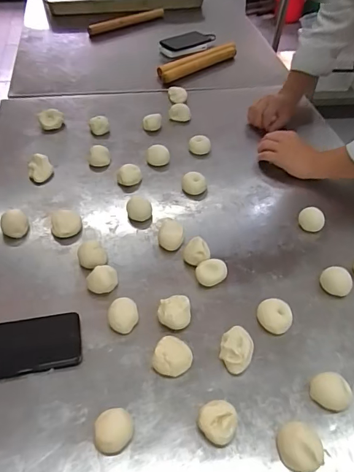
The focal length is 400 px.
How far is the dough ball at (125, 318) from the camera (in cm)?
57.8
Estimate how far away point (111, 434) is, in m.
0.460
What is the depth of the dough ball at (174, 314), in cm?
58.2
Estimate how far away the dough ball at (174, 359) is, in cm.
53.7
